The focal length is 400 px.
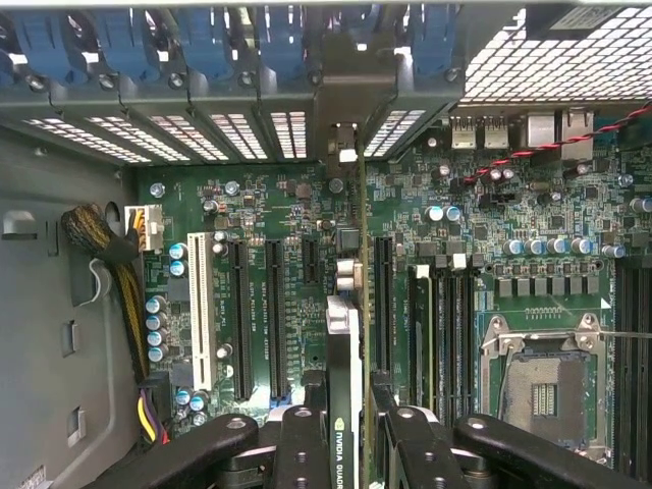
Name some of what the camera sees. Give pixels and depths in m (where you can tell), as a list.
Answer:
- green motherboard (508, 218): 0.232 m
- perforated slot covers (132, 139): 0.160 m
- gpu (346, 356)

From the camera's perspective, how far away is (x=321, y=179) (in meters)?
0.227

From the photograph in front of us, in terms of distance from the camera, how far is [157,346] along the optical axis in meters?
0.223

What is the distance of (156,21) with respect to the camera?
4.17 inches

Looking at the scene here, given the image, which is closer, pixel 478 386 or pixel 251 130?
pixel 251 130

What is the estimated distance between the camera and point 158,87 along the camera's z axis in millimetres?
116

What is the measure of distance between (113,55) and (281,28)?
4.5 centimetres

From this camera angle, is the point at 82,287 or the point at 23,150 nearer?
the point at 23,150

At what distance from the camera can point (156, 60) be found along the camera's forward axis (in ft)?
0.360

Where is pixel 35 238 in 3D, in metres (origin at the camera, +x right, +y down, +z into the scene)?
(-0.108, -0.004, 0.148)

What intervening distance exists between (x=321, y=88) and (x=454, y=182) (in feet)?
0.433

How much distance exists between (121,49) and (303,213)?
0.442 ft

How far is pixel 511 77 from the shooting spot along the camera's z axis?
0.161m

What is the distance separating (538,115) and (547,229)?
6.8 centimetres

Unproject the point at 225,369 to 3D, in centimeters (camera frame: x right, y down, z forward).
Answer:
(-5.7, 6.8, 22.8)

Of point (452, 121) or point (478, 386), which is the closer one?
point (452, 121)

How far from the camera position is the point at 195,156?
198mm

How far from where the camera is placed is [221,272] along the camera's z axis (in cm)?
22.6
